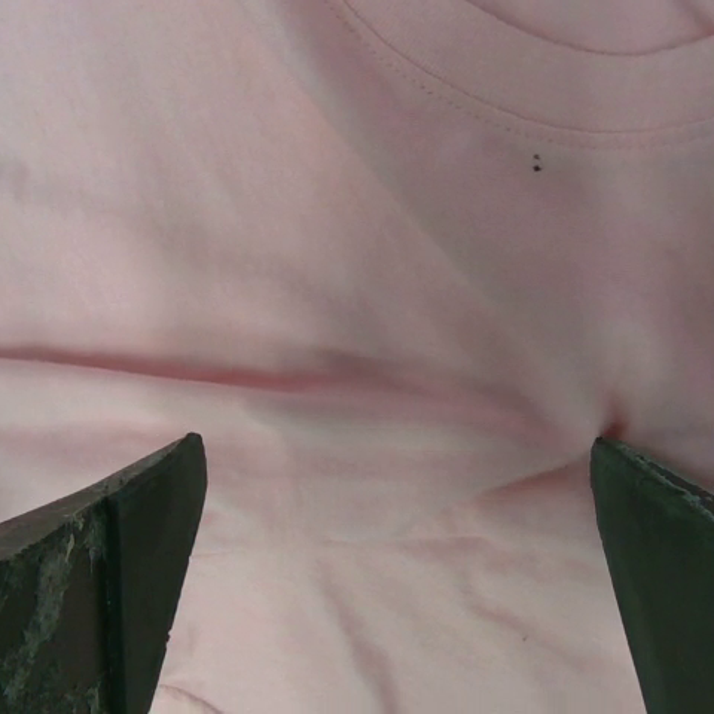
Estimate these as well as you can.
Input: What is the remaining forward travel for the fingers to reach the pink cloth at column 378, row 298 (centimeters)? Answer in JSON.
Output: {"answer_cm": 3.6}
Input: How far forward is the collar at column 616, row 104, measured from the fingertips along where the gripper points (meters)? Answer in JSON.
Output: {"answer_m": 0.045}
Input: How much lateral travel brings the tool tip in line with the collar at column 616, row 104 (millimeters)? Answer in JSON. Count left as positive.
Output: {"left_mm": -46}
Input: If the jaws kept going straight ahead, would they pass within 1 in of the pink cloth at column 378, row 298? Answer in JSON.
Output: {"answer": true}
